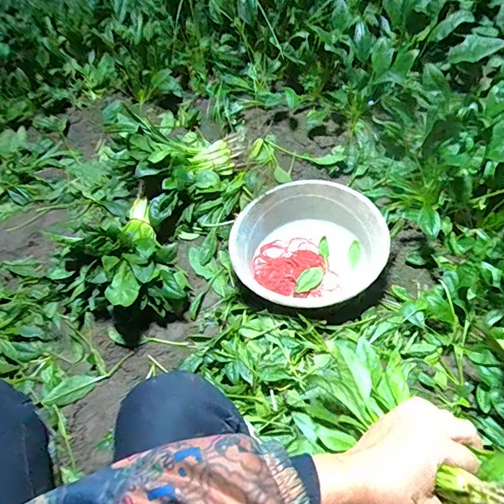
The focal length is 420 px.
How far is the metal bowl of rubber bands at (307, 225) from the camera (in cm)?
83.8
